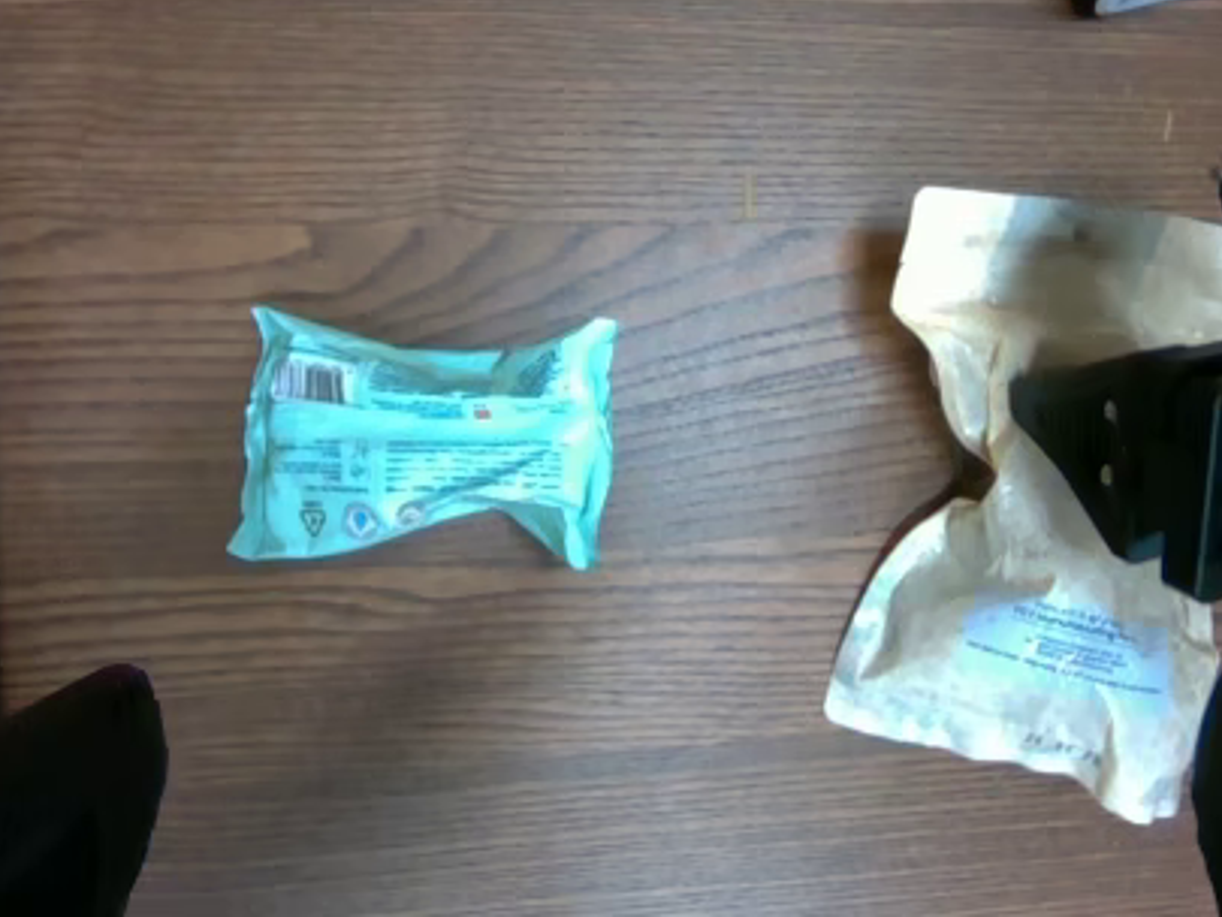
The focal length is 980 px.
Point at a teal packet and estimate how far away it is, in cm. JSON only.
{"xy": [402, 438], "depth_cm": 31.9}
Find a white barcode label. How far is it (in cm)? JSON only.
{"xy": [309, 378], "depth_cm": 32.1}
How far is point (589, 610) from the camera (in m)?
0.35
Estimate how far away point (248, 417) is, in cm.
33.1
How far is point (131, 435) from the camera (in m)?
0.34
